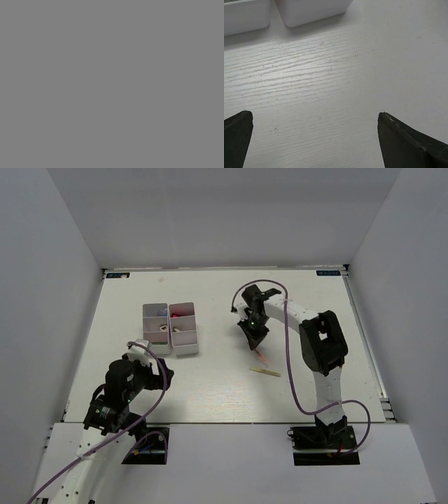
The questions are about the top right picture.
(1) The distance from the gripper fingertips to the bins at pixel x=315, y=2 is what? Roughly is fine.
Solution: 151 millimeters.
